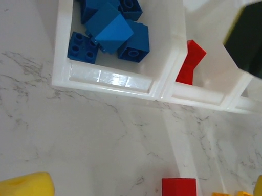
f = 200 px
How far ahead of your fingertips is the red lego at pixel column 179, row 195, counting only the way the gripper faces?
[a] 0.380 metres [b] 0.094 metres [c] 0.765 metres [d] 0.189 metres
[b] 0.094 metres
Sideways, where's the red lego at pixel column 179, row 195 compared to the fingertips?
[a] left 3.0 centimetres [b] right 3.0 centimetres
[b] right 3.0 centimetres
